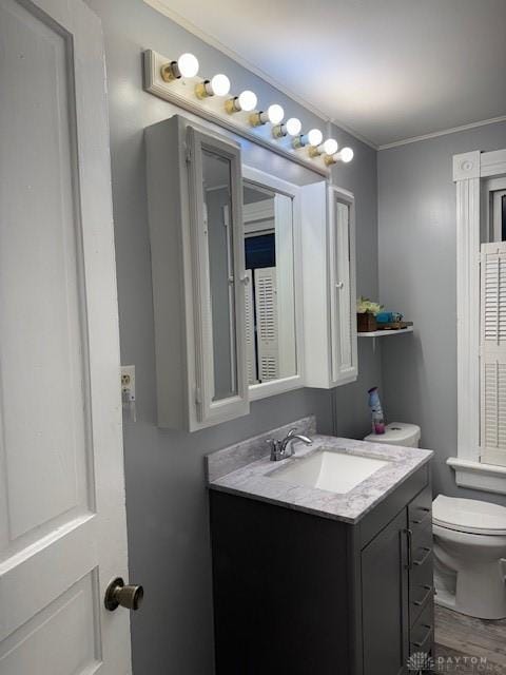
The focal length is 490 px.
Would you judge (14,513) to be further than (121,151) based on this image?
No

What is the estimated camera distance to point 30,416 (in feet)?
2.27

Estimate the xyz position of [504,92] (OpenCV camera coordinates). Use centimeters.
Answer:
(109, -107, 213)

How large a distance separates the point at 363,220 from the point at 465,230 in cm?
52

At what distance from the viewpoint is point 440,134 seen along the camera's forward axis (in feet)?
8.48

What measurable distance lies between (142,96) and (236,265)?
55cm

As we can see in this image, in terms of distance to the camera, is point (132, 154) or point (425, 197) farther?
point (425, 197)

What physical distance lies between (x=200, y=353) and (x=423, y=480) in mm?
1046

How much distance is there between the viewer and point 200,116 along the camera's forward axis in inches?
62.2

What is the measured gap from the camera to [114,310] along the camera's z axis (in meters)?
0.86

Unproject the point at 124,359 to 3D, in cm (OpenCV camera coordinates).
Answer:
(-35, 6, 135)

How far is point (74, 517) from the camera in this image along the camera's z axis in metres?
0.78

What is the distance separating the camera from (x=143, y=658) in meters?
1.41

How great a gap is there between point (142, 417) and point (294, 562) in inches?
24.4

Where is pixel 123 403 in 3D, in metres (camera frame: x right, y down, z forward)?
(-0.35, 0.18, 1.33)

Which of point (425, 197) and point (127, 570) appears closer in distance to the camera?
point (127, 570)

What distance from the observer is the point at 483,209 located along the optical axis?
254 cm

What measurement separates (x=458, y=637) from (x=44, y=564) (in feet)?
6.67

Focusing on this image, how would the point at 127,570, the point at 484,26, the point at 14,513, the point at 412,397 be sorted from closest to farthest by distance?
the point at 14,513 < the point at 127,570 < the point at 484,26 < the point at 412,397

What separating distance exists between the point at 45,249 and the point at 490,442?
244 centimetres

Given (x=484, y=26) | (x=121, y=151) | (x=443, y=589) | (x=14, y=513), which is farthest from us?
(x=443, y=589)

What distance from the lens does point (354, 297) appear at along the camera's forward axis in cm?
219

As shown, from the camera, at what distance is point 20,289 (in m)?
0.68
